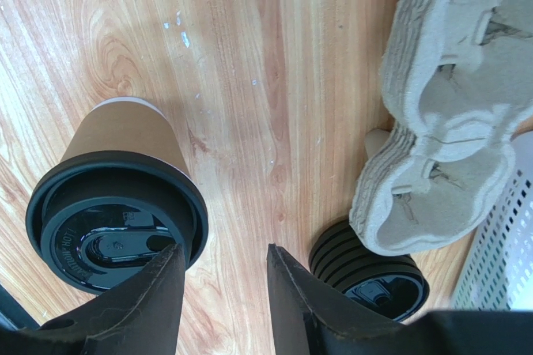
Query: Suppose I mirror this picture across its vertical axis. Would the black lid near x=117, y=206 then appear on the left or right?
Result: Right.
Query: Of two statements, 'the white basket near x=532, y=265 is left of the centre' and 'the white basket near x=532, y=265 is right of the centre', which is false, the first or the second?
Result: The first.
Query: In which direction, left or right, would the black lid near x=117, y=206 travel across the frame if it were brought toward the middle?
Result: Right.
